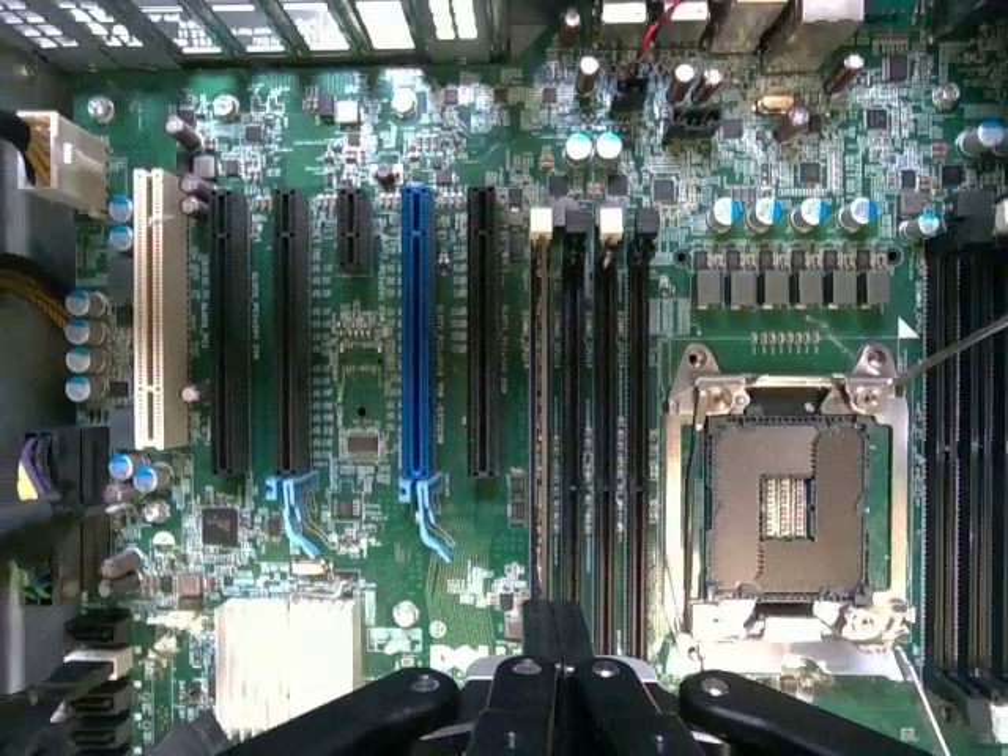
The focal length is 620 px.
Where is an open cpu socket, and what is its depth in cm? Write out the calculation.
Pixel: (783, 506)
Edge pixels: (785, 375), (785, 673)
Apparent size = 673 − 375 = 298 px
True size ≈ 9.5 cm
Depth = focal length × true size / apparent size = 620 × 9.5 / 298 = 19.8 cm
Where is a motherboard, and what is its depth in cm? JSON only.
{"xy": [364, 394], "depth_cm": 20.2}
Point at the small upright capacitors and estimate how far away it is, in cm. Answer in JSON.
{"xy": [764, 211], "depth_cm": 18.8}
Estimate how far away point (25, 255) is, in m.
0.194
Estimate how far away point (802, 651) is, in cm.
18.9
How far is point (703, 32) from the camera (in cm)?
19.3
